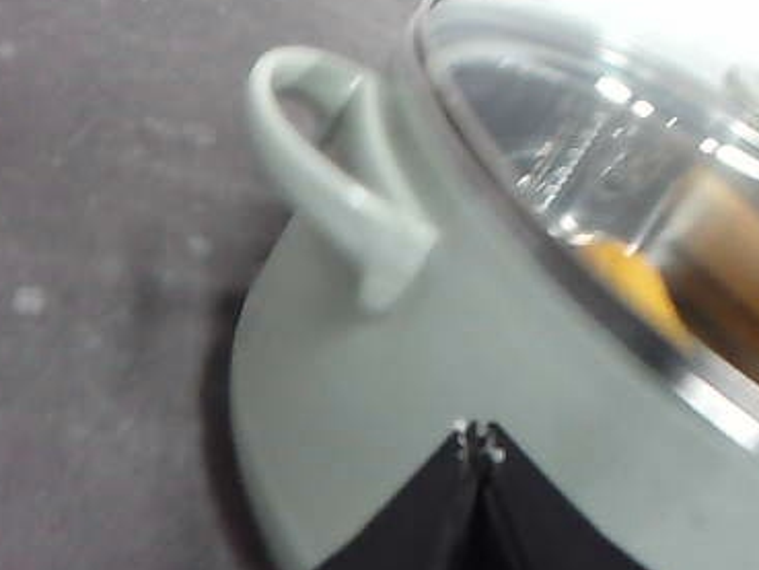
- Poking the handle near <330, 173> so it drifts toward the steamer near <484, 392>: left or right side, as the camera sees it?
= left
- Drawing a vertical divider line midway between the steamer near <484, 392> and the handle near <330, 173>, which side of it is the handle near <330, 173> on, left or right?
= left
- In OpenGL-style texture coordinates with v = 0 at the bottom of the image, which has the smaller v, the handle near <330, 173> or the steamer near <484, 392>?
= the steamer
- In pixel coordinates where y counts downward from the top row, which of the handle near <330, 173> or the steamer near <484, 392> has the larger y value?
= the steamer
